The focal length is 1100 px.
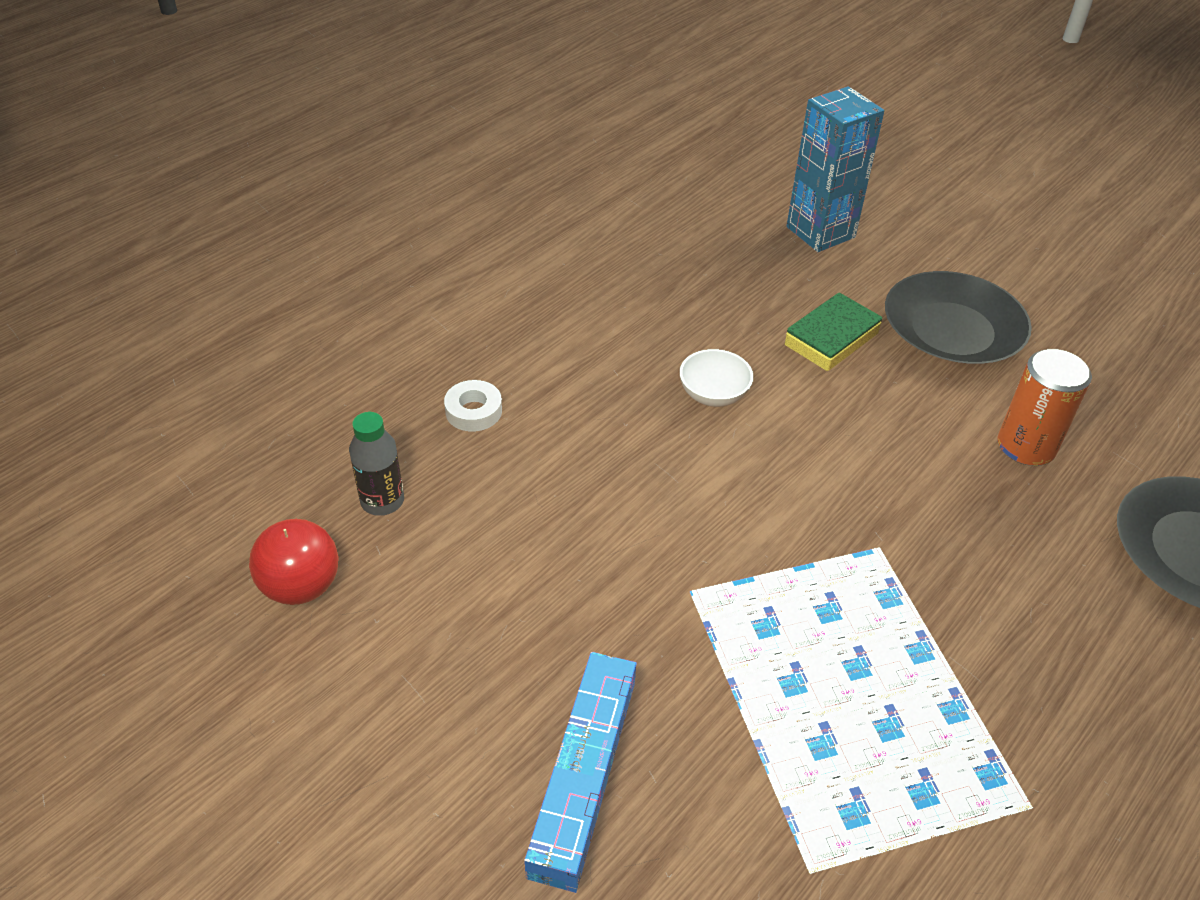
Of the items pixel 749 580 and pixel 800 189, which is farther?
pixel 800 189

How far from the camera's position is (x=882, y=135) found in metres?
1.709

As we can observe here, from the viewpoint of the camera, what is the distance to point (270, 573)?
1032 millimetres

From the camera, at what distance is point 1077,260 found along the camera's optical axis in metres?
1.497

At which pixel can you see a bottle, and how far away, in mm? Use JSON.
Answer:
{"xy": [375, 465], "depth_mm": 1108}

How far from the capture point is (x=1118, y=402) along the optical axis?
1.306 metres

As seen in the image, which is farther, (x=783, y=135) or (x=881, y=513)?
(x=783, y=135)

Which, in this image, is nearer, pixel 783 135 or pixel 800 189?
pixel 800 189

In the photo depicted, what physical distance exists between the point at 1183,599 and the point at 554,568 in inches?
24.63

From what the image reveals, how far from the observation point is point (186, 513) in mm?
1160

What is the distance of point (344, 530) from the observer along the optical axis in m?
1.149

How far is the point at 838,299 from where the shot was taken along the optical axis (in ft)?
4.545

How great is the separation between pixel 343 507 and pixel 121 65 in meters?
1.076

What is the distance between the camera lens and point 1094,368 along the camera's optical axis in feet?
4.418

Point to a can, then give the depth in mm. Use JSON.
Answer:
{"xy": [1043, 406], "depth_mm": 1166}

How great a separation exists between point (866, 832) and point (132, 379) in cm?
95.1

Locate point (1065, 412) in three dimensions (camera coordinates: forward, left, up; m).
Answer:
(1.167, -0.494, 0.040)

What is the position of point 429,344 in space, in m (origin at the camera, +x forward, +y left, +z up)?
(1.352, 0.210, 0.130)

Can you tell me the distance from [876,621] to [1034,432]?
29.5 centimetres
